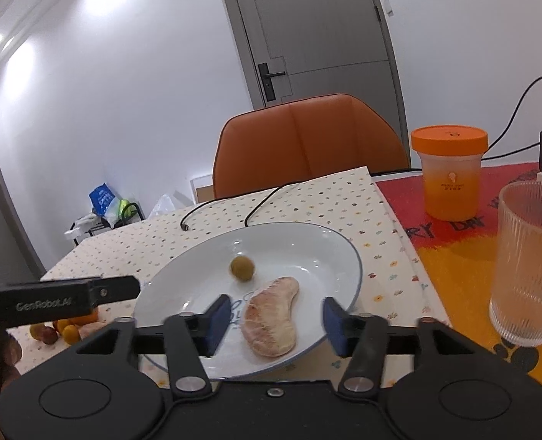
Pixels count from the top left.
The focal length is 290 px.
### What is the distance between the camera and the surface at [240, 74]?
The depth is 1557 mm.

### Taking depth into account, what's the distance between the surface at [321, 19] and the surface at [164, 272]?
Close to 1677 mm.

### What's the spatial distance between the surface at [430, 87] and the surface at [290, 204]?
1130 mm or so.

### What distance is the surface at [164, 272] from the camera at?
Estimated at 290 mm.

### Estimate the distance that separates the surface at [365, 38] and the surface at [245, 178].
1355 mm or so.

